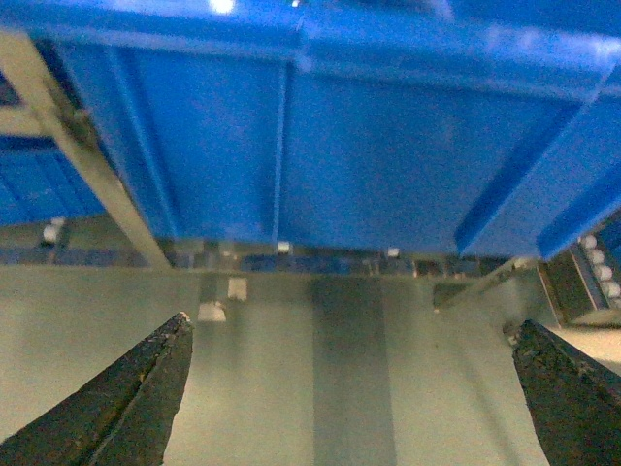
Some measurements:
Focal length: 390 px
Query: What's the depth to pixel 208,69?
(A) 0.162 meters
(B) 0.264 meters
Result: (A) 0.162 meters
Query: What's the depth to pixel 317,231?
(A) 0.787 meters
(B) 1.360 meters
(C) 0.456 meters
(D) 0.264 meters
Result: (D) 0.264 meters
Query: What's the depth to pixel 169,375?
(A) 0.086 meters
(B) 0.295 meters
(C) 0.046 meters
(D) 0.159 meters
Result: (A) 0.086 meters
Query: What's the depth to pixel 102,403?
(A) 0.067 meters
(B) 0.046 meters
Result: (A) 0.067 meters
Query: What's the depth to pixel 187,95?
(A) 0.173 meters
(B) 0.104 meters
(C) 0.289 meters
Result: (A) 0.173 meters
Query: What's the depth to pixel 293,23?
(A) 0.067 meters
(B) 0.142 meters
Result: (B) 0.142 meters
